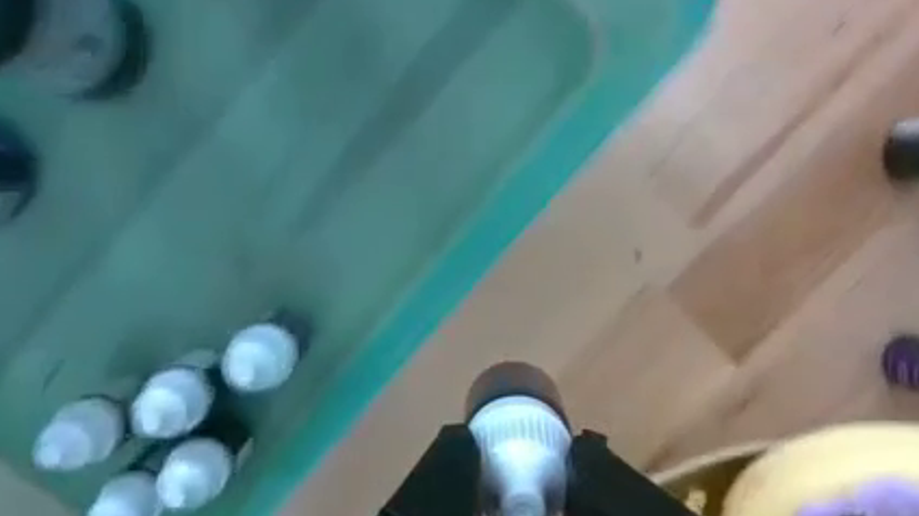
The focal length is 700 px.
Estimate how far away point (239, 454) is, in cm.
22.3
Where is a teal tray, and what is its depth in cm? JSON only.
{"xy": [382, 94], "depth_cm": 21.4}
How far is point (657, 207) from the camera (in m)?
0.226
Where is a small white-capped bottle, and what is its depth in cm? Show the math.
Location: (172, 406)
Edges: (162, 372), (195, 427)
Size in pixels = sqrt((195 - 162)^2 + (427 - 372)^2) = 64 px
Physical size: about 1.8 cm
Distance from the camera = focal length * physical size / size in pixels = 700 * 1.8 / 64 = 19.7 cm
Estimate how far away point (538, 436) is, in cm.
9.7
